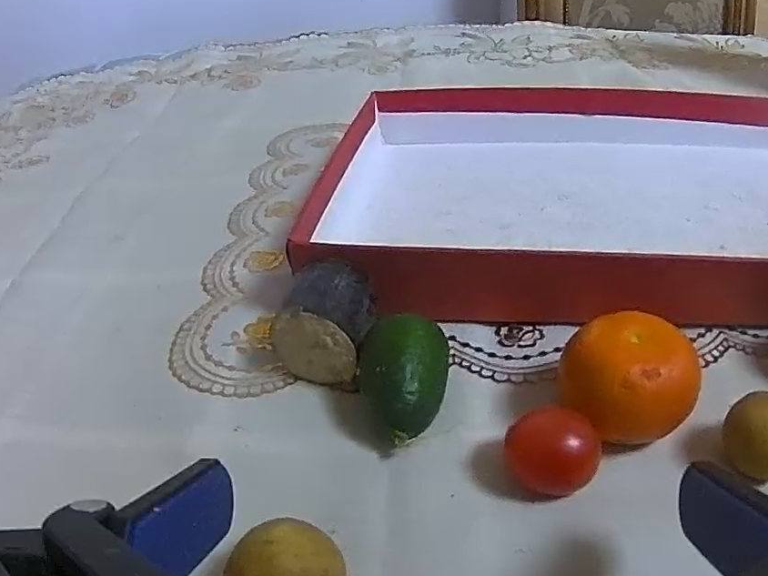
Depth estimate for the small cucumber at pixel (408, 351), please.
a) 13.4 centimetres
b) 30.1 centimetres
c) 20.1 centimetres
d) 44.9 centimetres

c

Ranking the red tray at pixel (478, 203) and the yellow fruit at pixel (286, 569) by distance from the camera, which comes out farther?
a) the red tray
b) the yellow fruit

a

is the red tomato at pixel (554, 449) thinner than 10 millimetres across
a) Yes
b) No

b

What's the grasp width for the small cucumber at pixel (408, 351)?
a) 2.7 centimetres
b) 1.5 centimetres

a

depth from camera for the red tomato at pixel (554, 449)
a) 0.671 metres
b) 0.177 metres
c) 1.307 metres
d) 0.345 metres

b

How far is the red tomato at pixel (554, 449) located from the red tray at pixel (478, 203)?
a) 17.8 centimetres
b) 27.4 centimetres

a

